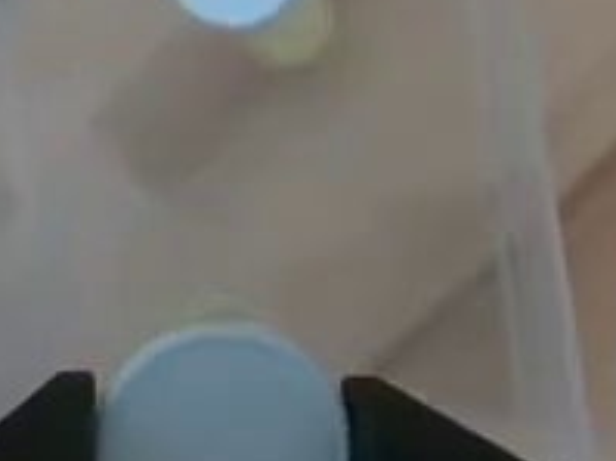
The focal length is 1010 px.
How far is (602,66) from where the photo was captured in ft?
0.80

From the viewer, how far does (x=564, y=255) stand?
24.6cm

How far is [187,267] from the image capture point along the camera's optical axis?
259mm

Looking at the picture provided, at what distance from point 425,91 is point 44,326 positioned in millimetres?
116

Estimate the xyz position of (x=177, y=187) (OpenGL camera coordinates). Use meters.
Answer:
(-0.034, 0.011, -0.259)

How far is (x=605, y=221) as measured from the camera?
0.803ft

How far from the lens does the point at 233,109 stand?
257 millimetres

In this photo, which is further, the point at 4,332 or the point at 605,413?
the point at 4,332

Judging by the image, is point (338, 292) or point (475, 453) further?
point (338, 292)

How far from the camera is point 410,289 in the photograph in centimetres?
25.1

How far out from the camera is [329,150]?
25.3 centimetres

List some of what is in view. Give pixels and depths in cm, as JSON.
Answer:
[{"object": "white-capped medicine bottle", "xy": [221, 450], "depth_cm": 10.7}]

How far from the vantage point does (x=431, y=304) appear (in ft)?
0.82

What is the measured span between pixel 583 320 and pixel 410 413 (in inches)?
6.27

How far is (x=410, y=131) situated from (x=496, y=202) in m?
0.03

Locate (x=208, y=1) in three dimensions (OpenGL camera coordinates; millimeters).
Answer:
(-19, 43, -191)

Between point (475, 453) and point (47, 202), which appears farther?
point (47, 202)

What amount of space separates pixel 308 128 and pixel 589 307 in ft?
0.26
